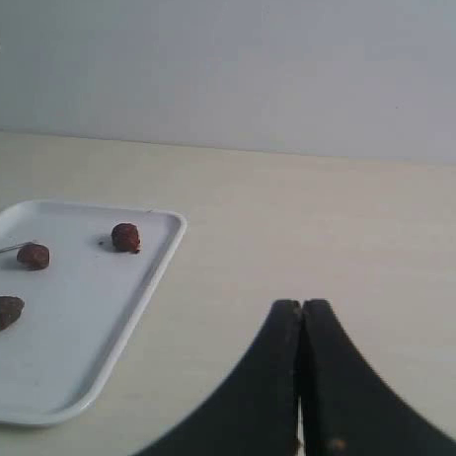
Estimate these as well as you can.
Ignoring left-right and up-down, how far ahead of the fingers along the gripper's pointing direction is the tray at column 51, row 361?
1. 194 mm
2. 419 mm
1. 194 mm
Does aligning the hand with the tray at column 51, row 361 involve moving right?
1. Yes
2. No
2. No
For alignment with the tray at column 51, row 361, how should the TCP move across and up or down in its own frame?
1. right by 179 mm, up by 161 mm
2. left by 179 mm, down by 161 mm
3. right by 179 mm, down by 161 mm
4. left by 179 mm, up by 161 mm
2. left by 179 mm, down by 161 mm
